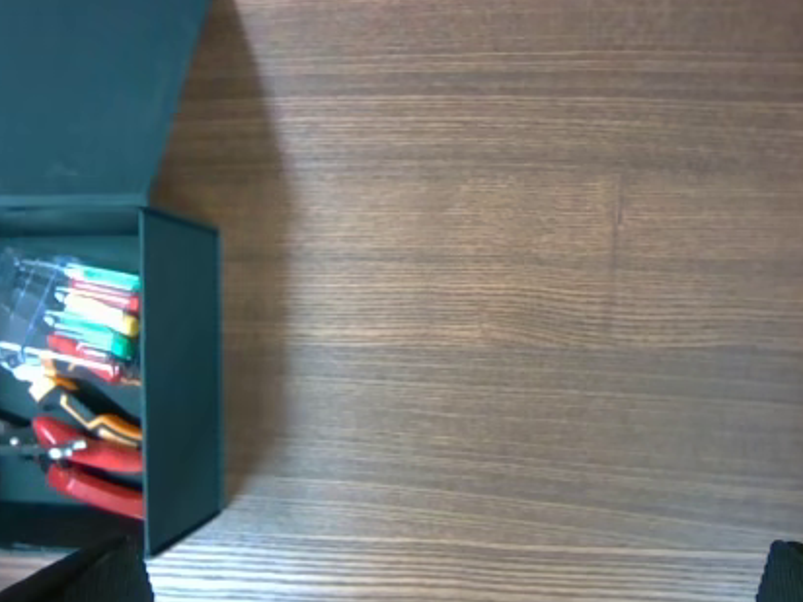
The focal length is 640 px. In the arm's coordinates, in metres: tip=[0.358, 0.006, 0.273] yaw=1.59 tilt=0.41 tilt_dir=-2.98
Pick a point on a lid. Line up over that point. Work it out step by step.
Lid: pixel (14, 104)
Going straight down, the gripper lands at: (487, 386)
Gap right in the picture ≈ -0.261 m
Gap up in the picture ≈ 0.156 m
Picture right, in the arm's axes = (cos(yaw), sin(yaw)) = (cos(1.59), sin(1.59)) = (-0.019, 1.000)
Picture up, in the arm's axes = (-sin(yaw), cos(yaw)) = (-1.000, -0.019)
Move = gap right · picture right + gap up · picture up = -0.261 · (-0.019, 1.000) + 0.156 · (-1.000, -0.019) = (-0.151, -0.264) m
Target = tip + move = (0.358, 0.006) + (-0.151, -0.264) = (0.207, -0.258) m
Distance to move = √((-0.151)² + (-0.264)²) = 0.304 m
Already lined up (within 0.02 m)? 0.304 ≥ 0.02, so no
